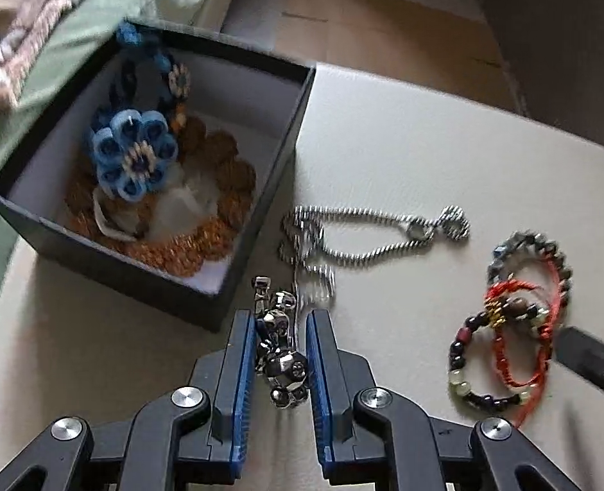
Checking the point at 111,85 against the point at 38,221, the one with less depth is the point at 38,221.
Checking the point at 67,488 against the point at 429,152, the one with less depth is the point at 67,488.
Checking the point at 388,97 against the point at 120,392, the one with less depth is the point at 120,392.
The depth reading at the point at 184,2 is 0.404 m.
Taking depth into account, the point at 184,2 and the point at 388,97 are 0.326 m apart.
